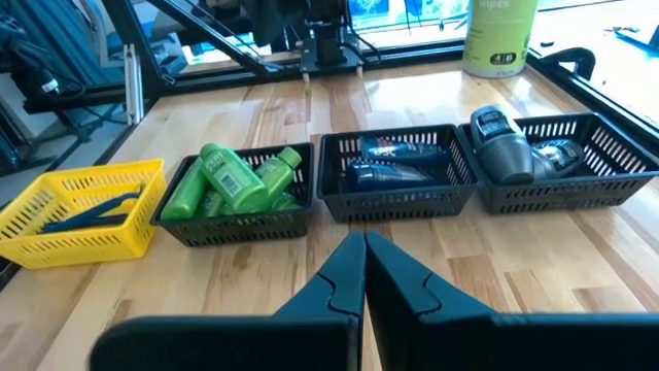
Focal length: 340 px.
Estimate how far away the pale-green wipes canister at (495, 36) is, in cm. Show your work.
Actual span ≈ 9.5 cm
Opposite edges: (468, 34), (528, 40)
Span in pixels = √((528 − 468)² + (40 − 34)²) = 60 px
Distance = focal length × actual span ÷ span in pixels = 340 × 9.5 ÷ 60 = 53.8 cm
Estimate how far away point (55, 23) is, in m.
2.245
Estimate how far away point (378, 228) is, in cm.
34.3
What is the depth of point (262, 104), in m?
0.598
